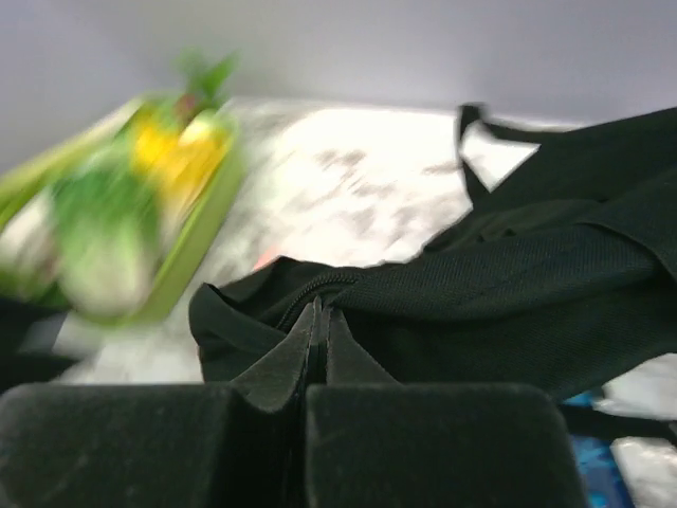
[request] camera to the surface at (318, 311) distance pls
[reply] Roughly 13.2 centimetres.
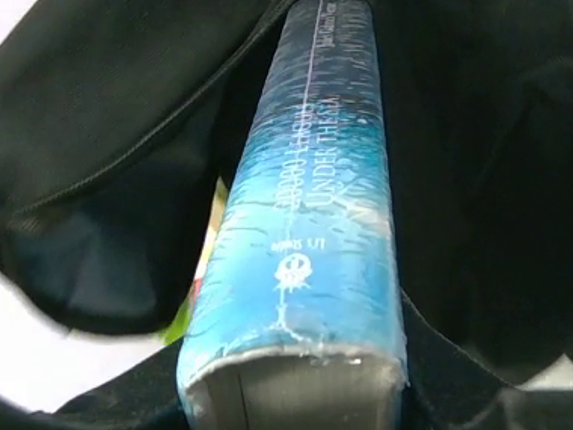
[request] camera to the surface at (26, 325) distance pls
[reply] Roughly 76.7 centimetres.
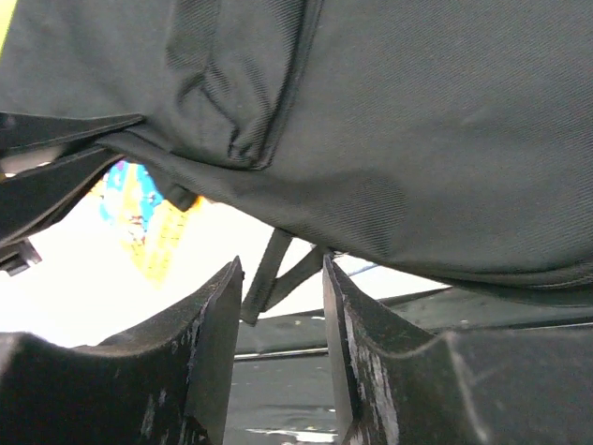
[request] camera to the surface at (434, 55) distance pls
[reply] Roughly 16.9 centimetres.
